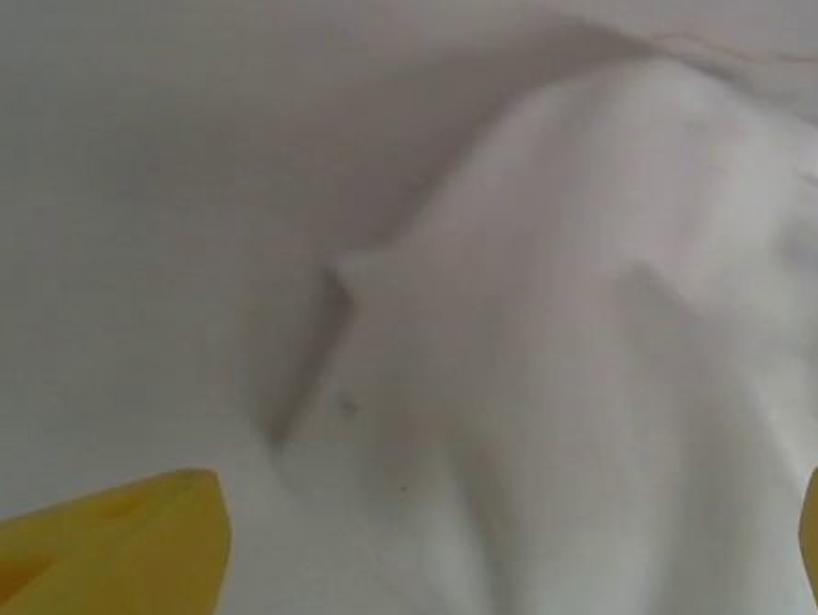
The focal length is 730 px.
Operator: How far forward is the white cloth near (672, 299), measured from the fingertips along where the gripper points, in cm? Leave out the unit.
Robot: 7.2
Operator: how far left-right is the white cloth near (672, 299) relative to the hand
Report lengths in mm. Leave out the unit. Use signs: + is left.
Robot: -36
